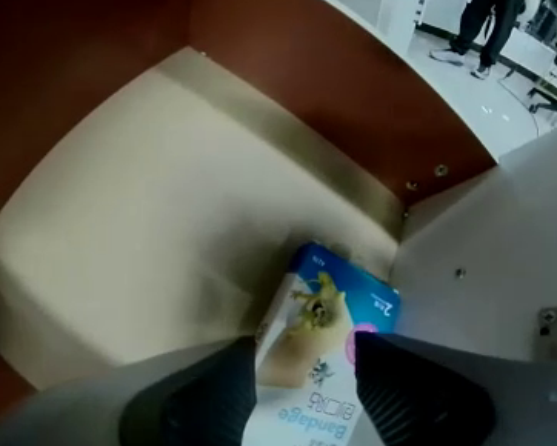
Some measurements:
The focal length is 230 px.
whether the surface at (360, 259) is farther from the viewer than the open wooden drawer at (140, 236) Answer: yes
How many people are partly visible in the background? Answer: one
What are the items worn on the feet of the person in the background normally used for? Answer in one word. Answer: walking
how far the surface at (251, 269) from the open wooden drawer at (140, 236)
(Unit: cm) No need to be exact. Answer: roughly 7 centimeters
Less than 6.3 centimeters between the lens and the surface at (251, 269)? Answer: no
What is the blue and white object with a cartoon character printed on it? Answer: a box of bandages
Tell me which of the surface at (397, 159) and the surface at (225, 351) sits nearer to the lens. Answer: Closer: the surface at (225, 351)
